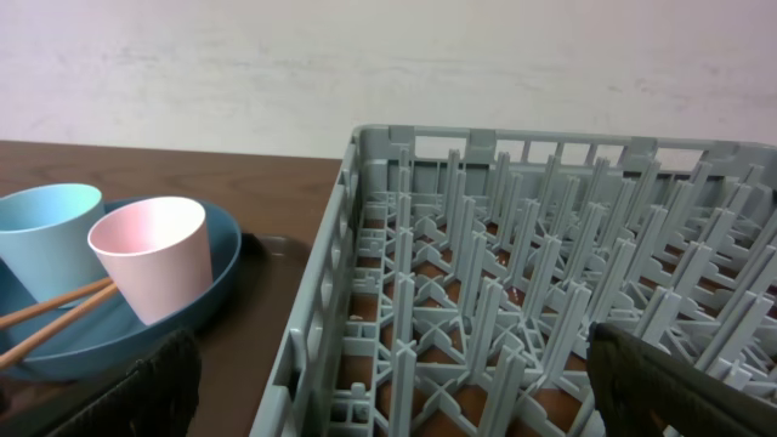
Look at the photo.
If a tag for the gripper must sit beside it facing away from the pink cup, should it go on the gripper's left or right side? right
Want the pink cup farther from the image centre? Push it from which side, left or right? right
